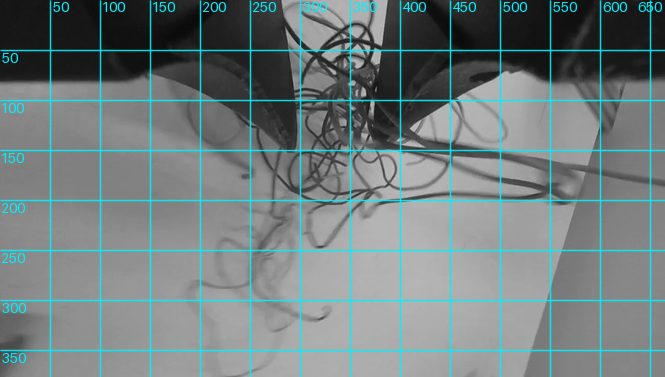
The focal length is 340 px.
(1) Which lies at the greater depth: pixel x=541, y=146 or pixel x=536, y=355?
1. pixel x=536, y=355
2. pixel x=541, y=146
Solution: 1.
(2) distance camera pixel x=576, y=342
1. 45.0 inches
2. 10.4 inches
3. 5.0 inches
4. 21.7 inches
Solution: 4.
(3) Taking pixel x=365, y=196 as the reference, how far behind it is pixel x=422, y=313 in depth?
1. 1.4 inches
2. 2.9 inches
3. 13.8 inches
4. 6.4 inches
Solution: 2.
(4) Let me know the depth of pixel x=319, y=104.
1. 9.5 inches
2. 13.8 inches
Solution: 1.
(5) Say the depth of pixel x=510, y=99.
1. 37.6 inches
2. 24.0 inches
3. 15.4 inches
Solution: 3.
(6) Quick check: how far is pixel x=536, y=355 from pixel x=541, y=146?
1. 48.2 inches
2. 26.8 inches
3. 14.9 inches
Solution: 3.
